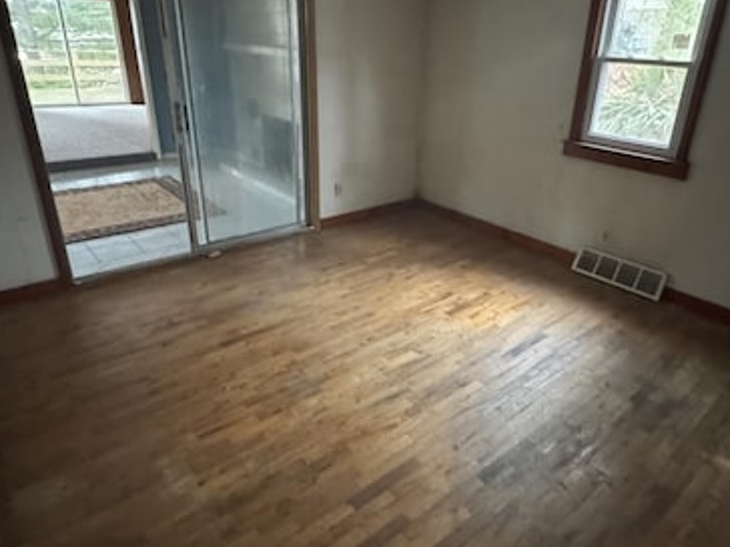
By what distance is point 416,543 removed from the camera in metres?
1.75

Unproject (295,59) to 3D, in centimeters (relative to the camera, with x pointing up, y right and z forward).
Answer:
(162, -50, 382)

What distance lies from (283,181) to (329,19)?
1.29 m

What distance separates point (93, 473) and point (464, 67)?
3763mm

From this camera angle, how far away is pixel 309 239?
421 cm

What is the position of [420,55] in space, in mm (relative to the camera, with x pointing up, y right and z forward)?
(1957, 516, 4449)

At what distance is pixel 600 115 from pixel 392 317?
205cm

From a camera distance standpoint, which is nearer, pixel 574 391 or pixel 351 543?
pixel 351 543

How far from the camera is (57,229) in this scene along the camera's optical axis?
321cm

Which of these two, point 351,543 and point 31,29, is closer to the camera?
point 351,543

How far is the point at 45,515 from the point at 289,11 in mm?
3343

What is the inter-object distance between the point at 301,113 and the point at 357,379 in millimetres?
2340

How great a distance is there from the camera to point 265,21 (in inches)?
144

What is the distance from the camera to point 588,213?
3.59 m

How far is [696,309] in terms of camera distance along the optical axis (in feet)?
10.3

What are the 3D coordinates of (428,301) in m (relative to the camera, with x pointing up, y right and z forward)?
(-0.18, 0.43, 3.28)

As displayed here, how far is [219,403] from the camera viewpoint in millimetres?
2396

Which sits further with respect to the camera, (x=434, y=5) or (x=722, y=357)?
(x=434, y=5)

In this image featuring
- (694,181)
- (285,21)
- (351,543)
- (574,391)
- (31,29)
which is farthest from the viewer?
(31,29)

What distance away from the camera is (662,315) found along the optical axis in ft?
10.2

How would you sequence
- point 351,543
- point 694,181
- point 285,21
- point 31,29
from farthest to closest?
point 31,29
point 285,21
point 694,181
point 351,543

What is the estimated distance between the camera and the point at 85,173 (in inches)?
235

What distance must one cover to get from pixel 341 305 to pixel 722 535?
217cm
